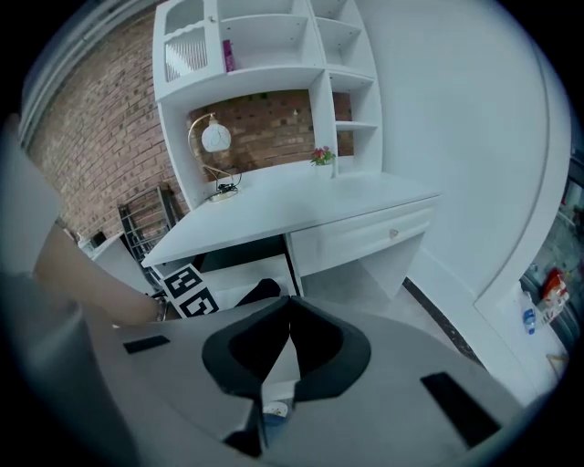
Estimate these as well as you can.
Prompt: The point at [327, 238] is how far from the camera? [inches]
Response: Approximately 13.3 in

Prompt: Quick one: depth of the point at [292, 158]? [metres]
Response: Approximately 0.804 m

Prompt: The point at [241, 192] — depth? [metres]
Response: Approximately 0.625 m

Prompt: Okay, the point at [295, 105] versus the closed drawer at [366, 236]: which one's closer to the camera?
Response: The closed drawer at [366, 236]

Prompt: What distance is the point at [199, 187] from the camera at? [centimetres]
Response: Approximately 61.8 cm

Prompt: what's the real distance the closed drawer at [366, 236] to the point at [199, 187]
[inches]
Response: Approximately 30.7 in

